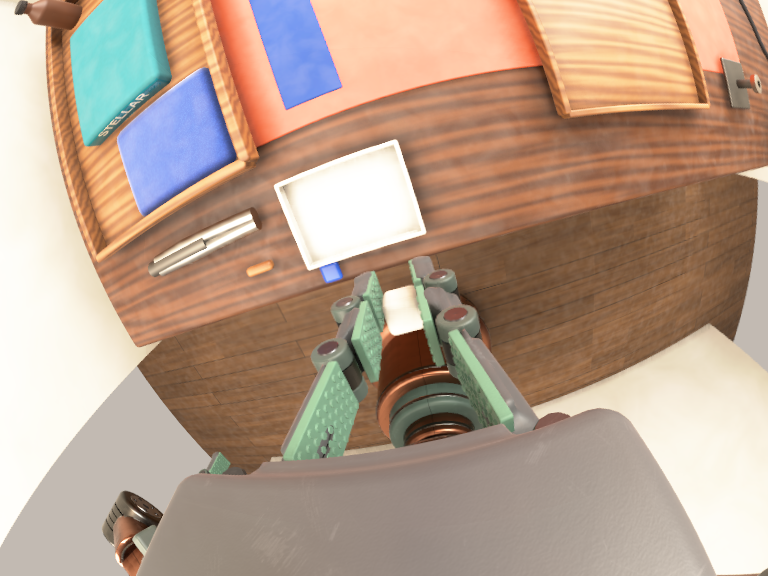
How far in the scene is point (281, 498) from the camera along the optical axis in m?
0.041

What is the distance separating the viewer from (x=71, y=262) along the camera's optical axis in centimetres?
65.5

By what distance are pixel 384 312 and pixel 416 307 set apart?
18 mm

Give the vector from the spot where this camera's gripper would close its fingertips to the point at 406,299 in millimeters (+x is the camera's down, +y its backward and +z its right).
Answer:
(1, 0, 5)

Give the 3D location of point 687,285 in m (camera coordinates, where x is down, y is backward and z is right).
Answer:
(-0.015, -1.169, 1.780)

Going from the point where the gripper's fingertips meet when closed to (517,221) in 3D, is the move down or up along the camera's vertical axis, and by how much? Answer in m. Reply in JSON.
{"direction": "up", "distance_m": 0.098}

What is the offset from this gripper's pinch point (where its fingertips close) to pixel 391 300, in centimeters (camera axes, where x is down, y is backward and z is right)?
(0.2, -0.4, -0.3)

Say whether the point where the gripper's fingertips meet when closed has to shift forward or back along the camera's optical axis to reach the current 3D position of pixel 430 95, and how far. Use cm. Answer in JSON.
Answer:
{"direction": "forward", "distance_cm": 16.1}

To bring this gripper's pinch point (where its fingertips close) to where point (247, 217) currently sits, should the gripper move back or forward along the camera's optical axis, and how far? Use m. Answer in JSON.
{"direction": "forward", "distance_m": 0.206}

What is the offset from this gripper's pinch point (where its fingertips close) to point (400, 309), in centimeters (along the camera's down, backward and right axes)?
(0.7, -0.1, 0.2)

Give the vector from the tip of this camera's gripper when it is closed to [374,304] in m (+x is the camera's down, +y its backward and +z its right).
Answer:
(0.003, 0.011, -0.013)

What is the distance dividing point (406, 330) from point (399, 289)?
0.025 meters

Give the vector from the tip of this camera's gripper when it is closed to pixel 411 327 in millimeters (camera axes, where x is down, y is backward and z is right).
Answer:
(18, -5, 8)

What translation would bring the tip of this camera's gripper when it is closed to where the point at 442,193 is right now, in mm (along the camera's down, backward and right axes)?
(-129, -213, 69)

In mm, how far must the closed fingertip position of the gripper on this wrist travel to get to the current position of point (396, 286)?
1053

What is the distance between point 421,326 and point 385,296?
0.091ft

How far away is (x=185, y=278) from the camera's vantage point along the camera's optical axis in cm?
44.2

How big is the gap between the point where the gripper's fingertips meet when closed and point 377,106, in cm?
28.9

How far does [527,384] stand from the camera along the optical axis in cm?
142.6

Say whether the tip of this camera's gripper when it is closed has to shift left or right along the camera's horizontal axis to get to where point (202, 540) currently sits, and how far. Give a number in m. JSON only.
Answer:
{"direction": "left", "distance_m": 0.039}
